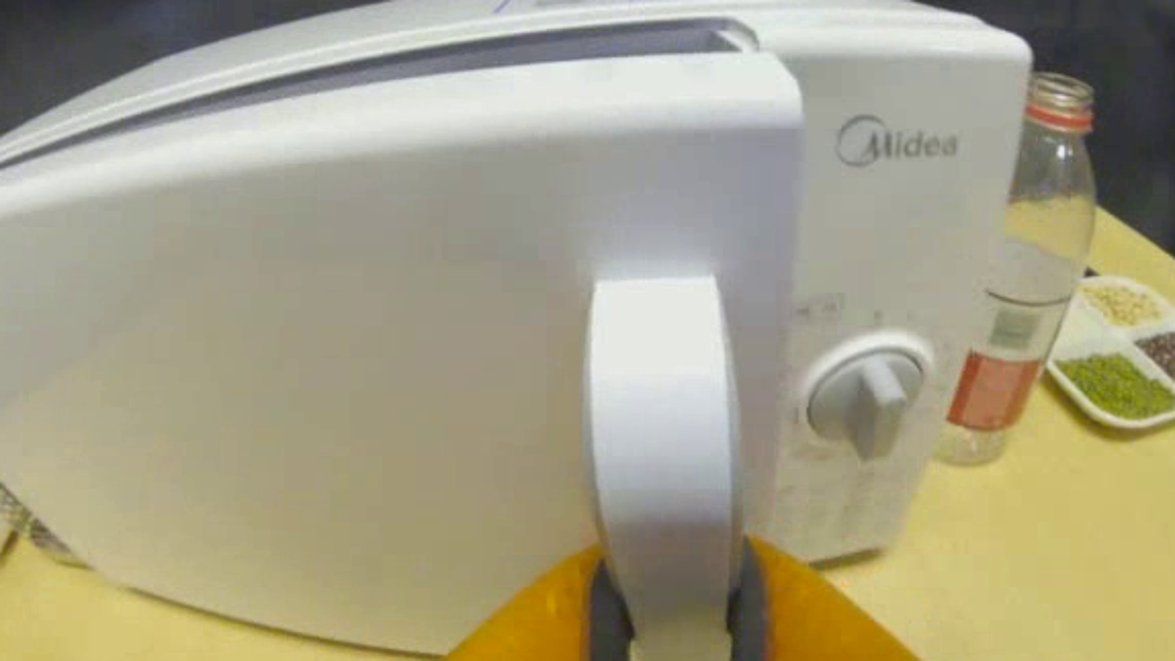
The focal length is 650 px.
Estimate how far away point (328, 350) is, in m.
0.109
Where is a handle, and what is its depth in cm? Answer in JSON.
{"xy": [664, 441], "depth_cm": 8.9}
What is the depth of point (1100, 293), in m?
0.443
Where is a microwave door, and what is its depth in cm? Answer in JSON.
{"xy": [328, 359], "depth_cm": 11.0}
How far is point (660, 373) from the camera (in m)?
0.091
